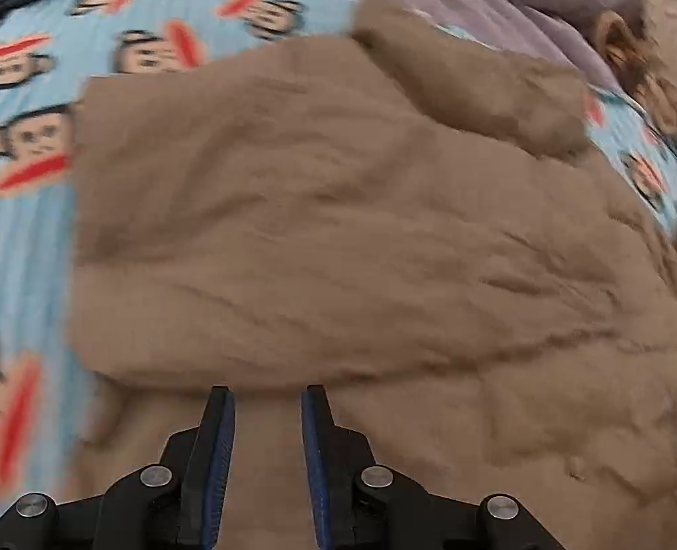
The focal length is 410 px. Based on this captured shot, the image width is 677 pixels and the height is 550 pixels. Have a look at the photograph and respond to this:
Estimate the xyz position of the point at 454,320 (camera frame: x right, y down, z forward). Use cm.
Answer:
(5.6, 2.1, 19.0)

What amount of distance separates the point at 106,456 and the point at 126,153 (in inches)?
5.40

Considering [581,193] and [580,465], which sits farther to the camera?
[581,193]

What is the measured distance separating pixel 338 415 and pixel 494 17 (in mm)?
550

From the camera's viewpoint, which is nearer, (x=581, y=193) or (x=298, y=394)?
(x=298, y=394)

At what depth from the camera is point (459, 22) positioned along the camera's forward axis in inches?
16.09

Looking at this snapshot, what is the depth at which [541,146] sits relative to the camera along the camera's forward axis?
11.60 inches

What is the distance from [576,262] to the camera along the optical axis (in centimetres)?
25.1

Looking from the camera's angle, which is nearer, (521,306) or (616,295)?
(521,306)

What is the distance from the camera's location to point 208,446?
7.8 centimetres

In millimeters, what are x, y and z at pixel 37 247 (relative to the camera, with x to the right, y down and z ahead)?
(-154, -16, 170)

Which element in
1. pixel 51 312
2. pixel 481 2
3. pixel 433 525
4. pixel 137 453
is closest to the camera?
pixel 433 525

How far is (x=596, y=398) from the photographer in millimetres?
219

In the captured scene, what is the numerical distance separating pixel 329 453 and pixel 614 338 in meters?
0.271

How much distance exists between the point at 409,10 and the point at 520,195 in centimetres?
16.7

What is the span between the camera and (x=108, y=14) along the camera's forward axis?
0.251 m

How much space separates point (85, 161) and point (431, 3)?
43.7 cm

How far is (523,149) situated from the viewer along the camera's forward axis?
0.909 ft

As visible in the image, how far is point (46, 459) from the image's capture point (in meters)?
0.139

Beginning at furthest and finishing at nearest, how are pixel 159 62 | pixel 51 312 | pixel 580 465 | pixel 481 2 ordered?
pixel 481 2 > pixel 159 62 > pixel 580 465 > pixel 51 312

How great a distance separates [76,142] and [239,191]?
87mm

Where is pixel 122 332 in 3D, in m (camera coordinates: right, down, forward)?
(-0.085, 0.023, 0.146)

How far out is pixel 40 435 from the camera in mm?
142
